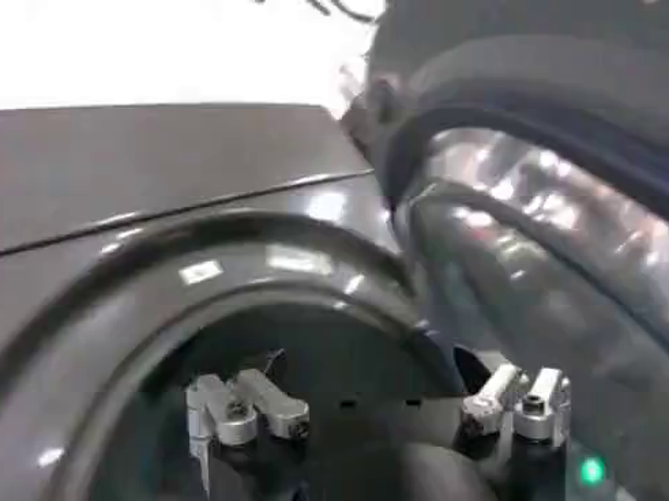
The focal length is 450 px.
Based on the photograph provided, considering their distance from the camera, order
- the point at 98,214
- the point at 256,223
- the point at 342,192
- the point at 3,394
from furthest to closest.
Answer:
the point at 342,192 → the point at 256,223 → the point at 98,214 → the point at 3,394

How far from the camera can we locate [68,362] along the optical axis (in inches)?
12.55

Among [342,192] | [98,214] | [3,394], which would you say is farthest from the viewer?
[342,192]

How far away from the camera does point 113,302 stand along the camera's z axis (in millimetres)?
356

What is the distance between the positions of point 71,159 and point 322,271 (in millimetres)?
255

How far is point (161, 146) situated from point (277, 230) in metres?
0.144

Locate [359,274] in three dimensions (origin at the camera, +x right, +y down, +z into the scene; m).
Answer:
(0.028, 0.027, 0.509)

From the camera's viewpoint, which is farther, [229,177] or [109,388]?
[229,177]

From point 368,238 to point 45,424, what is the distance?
1.219ft

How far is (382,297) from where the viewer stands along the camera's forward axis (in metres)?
0.508

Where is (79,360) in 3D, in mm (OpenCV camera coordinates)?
(-180, 78, 323)

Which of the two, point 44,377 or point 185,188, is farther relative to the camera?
point 185,188

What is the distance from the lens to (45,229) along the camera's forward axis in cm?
36.4

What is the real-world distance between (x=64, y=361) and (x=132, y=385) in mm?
48

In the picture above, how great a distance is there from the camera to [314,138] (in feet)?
2.017

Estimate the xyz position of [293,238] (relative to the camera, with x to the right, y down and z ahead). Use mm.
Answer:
(-43, -12, 488)

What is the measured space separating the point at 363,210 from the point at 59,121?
1.120 ft

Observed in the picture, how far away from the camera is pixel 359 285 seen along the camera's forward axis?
1.645ft

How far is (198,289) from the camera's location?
0.398 metres

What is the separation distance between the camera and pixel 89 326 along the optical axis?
1.109ft

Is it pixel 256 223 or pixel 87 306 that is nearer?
pixel 87 306

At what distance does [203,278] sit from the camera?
15.99 inches

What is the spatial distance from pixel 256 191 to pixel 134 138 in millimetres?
131
